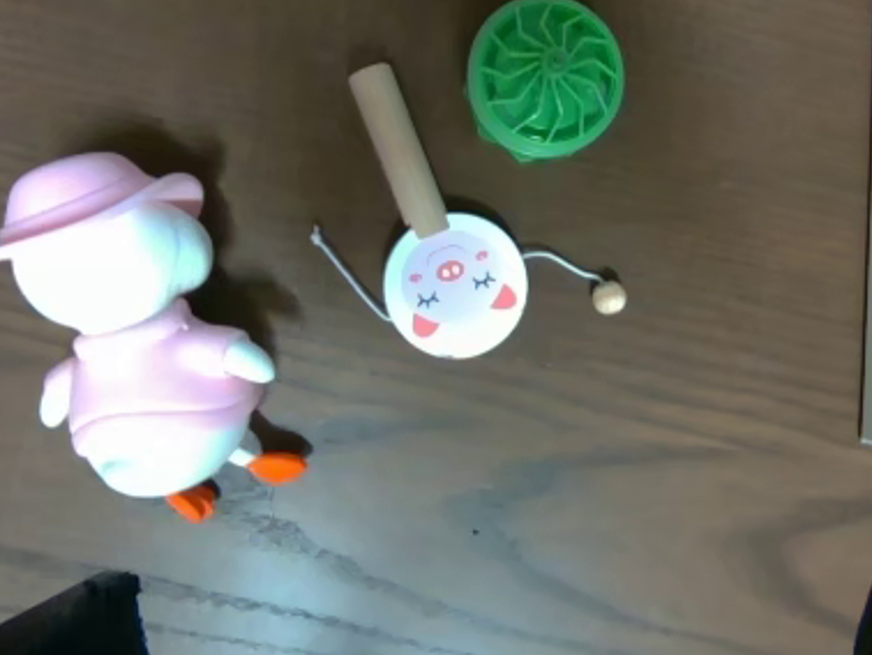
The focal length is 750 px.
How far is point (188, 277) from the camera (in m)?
0.226
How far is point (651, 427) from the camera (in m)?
0.281
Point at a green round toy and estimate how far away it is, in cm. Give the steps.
Location: (547, 77)
Opposite edges: (467, 78), (624, 78)
Span in pixels = 624 - 467 = 157 px
Real span: about 5.1 cm
Depth = focal length * real span / span in pixels = 750 * 5.1 / 157 = 24.4 cm
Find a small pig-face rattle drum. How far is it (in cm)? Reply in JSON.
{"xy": [450, 280], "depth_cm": 25.7}
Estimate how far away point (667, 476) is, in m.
0.283
